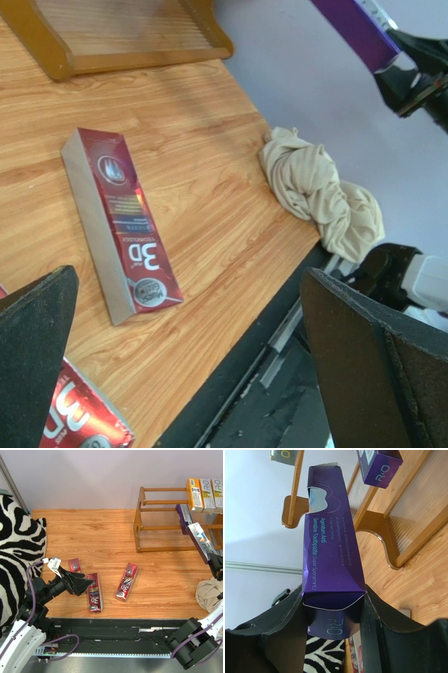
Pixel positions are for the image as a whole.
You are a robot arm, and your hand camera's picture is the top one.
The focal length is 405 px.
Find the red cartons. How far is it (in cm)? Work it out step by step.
Location: (121, 224)
Edge pixels: (84, 231), (148, 209)
Size in pixels = √((148 − 84)² + (231 − 209)²) = 68 px
Actual size ≈ 6.6 cm
Distance from the camera = focal length × actual size ÷ size in pixels = 405 × 6.6 ÷ 68 = 39.3 cm
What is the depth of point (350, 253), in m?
0.72
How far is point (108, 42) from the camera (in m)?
0.58
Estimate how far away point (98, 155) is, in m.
0.40
